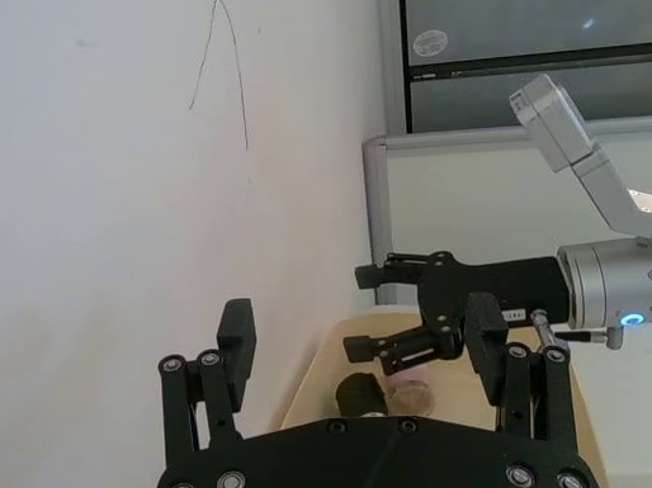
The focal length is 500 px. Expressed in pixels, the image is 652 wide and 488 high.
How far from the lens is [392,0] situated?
4.005ft

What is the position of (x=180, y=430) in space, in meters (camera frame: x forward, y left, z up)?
(0.140, 0.041, -0.053)

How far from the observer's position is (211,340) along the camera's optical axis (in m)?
0.355

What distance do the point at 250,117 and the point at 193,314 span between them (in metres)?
0.179

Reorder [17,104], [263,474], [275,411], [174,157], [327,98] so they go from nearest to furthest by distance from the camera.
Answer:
[263,474] < [17,104] < [174,157] < [275,411] < [327,98]

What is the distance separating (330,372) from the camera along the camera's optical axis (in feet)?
1.736

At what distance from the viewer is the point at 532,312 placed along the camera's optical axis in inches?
12.51

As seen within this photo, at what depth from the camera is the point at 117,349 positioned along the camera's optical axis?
25.5cm

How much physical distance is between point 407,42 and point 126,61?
1174 millimetres

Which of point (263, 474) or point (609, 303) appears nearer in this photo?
point (263, 474)

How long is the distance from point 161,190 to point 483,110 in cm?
120.6

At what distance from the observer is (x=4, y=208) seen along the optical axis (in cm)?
18.9

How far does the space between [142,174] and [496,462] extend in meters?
0.228

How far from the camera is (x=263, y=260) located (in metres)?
0.457

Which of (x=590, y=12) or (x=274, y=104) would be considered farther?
(x=590, y=12)

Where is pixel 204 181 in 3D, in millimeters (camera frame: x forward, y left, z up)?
(344, 82, 42)

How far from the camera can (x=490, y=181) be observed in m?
0.949

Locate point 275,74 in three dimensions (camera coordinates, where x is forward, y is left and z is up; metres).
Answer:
(0.480, 0.047, 0.161)

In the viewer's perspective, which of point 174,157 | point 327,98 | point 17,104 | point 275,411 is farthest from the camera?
point 327,98

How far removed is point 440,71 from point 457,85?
0.188 feet

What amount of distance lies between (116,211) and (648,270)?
0.311 m

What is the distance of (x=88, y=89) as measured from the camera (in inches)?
8.94

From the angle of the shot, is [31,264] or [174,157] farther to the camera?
[174,157]
